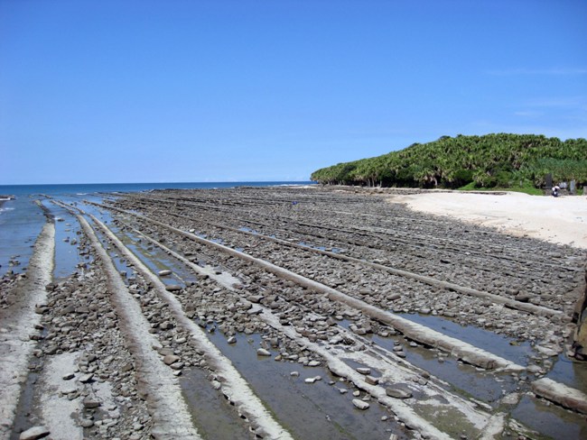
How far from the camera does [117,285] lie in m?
13.7

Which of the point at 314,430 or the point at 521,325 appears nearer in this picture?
the point at 314,430

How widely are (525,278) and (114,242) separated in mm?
19311

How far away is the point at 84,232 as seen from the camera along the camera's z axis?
29.0 m

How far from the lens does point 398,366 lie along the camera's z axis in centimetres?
772

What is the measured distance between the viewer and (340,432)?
580 centimetres

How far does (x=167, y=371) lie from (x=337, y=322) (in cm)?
403

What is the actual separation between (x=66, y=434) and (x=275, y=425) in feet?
8.65

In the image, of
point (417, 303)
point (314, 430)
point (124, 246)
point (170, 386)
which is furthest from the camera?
point (124, 246)

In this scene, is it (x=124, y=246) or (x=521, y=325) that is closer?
(x=521, y=325)

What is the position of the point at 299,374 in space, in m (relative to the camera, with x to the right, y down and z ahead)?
(0.10, 2.57, 7.54)

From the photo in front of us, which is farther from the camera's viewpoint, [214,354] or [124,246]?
[124,246]

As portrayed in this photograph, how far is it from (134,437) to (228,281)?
867cm

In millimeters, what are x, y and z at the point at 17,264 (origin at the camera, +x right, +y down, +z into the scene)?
(-11155, 1808, 18406)

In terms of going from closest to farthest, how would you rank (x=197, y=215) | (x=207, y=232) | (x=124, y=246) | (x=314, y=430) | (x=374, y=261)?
(x=314, y=430) < (x=374, y=261) < (x=124, y=246) < (x=207, y=232) < (x=197, y=215)

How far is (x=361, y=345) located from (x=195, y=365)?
10.1ft

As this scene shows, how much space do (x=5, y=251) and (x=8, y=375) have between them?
59.3 feet

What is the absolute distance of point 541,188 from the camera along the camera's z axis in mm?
64562

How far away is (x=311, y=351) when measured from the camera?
27.8ft

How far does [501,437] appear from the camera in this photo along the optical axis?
5562 mm

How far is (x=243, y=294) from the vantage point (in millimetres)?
12570

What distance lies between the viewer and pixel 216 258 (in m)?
18.6

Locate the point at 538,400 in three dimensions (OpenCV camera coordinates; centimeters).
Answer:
(349, 258, 648)
